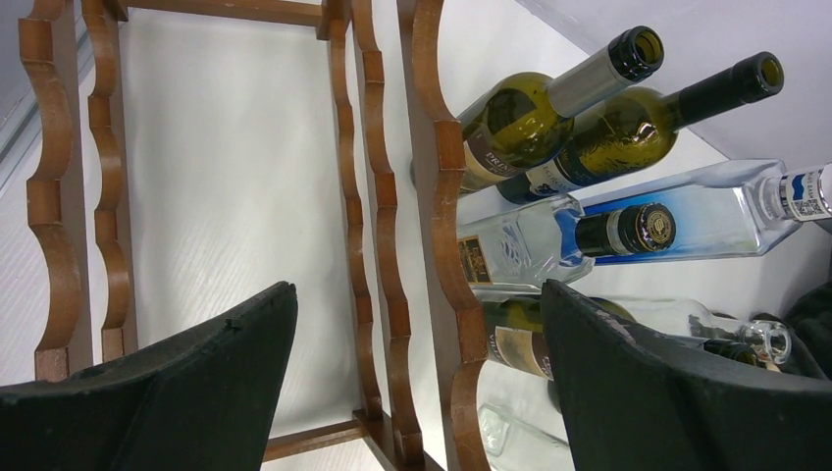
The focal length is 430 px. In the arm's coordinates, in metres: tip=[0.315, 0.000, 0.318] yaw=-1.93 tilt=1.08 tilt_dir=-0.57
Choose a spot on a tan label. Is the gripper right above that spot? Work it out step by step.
Tan label: at (475, 267)
Going straight down, the gripper lands at: (311, 298)
Error right in the picture ≈ 0.129 m
Error up in the picture ≈ 0.026 m
Picture right, in the arm's axes = (cos(yaw), sin(yaw)) = (cos(-1.93), sin(-1.93)) = (-0.352, -0.936)
Picture up, in the arm's axes = (-sin(yaw), cos(yaw)) = (0.936, -0.352)
Move = error right · picture right + error up · picture up = 0.129 · (-0.352, -0.936) + 0.026 · (0.936, -0.352) = (-0.021, -0.130) m
Target = tip + move = (0.315, 0.000) + (-0.021, -0.130) = (0.294, -0.130) m
Distance to move = √((-0.021)² + (-0.130)²) = 0.132 m
Lined up (within 0.02 m)? 0.132 ≥ 0.02, so no
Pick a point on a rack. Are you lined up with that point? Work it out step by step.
Rack: at (389, 446)
Going straight down, the gripper lands at: (311, 298)
Error right in the picture ≈ 0.052 m
Error up in the picture ≈ -0.119 m
Picture right, in the arm's axes = (cos(yaw), sin(yaw)) = (cos(-1.93), sin(-1.93)) = (-0.352, -0.936)
Picture up, in the arm's axes = (-sin(yaw), cos(yaw)) = (0.936, -0.352)
Move = error right · picture right + error up · picture up = 0.052 · (-0.352, -0.936) + (-0.119) · (0.936, -0.352) = (-0.130, -0.007) m
Target = tip + move = (0.315, 0.000) + (-0.130, -0.007) = (0.185, -0.007) m
Distance to move = √((-0.130)² + (-0.007)²) = 0.130 m
Lined up (within 0.02 m)? 0.130 ≥ 0.02, so no
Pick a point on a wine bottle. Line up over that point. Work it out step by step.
Wine bottle: at (625, 132)
Going straight down, the gripper lands at: (311, 298)
Error right in the picture ≈ 0.227 m
Error up in the picture ≈ 0.134 m
Picture right, in the arm's axes = (cos(yaw), sin(yaw)) = (cos(-1.93), sin(-1.93)) = (-0.352, -0.936)
Picture up, in the arm's axes = (-sin(yaw), cos(yaw)) = (0.936, -0.352)
Move = error right · picture right + error up · picture up = 0.227 · (-0.352, -0.936) + 0.134 · (0.936, -0.352) = (0.046, -0.260) m
Target = tip + move = (0.315, 0.000) + (0.046, -0.260) = (0.361, -0.260) m
Distance to move = √(0.046² + (-0.260)²) = 0.264 m
Already lined up (within 0.02 m)? 0.264 ≥ 0.02, so no
